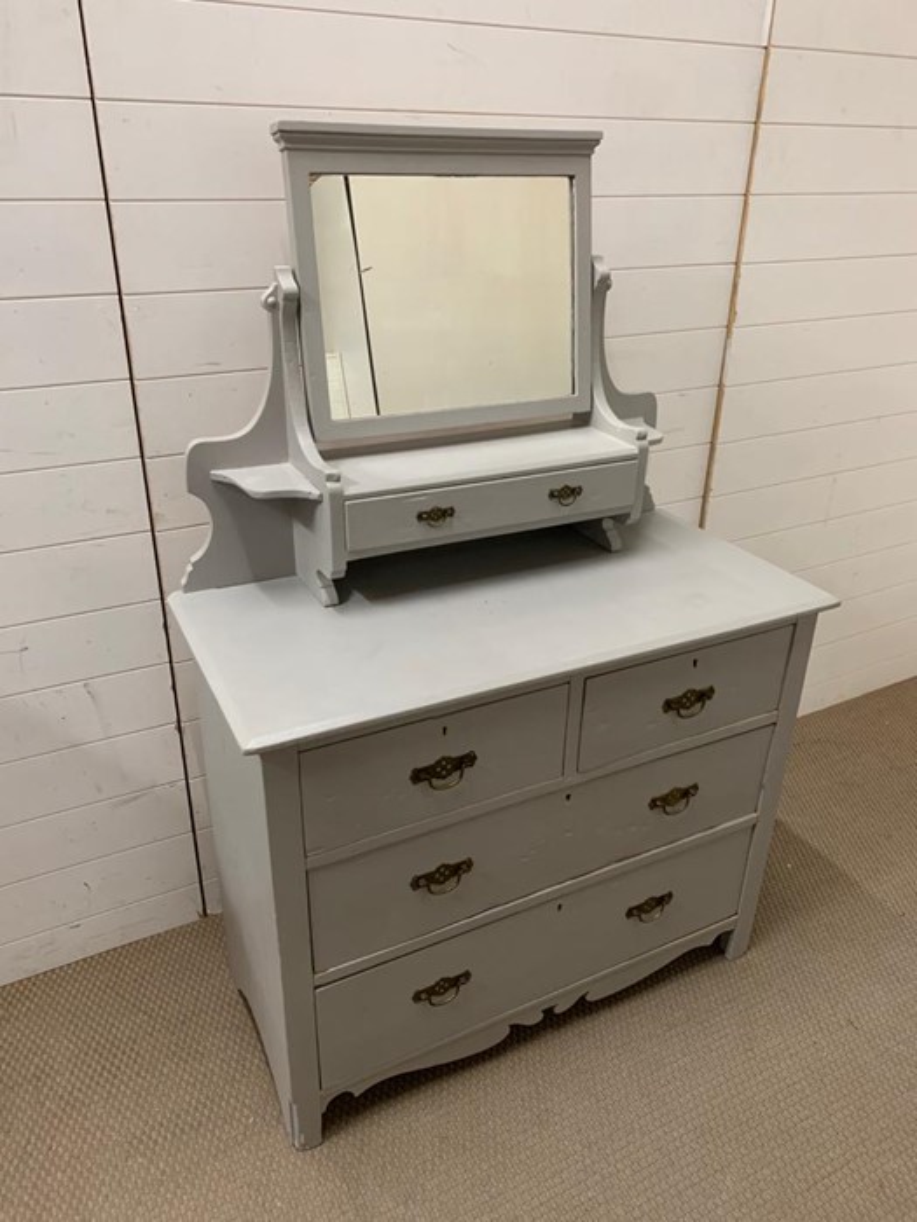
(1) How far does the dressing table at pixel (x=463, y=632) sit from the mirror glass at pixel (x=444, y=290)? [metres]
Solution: 0.57 m
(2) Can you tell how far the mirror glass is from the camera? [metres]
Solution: 2.04 m
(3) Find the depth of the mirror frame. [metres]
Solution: 1.94 m
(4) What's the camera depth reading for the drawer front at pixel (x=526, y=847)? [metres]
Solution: 2.02 m
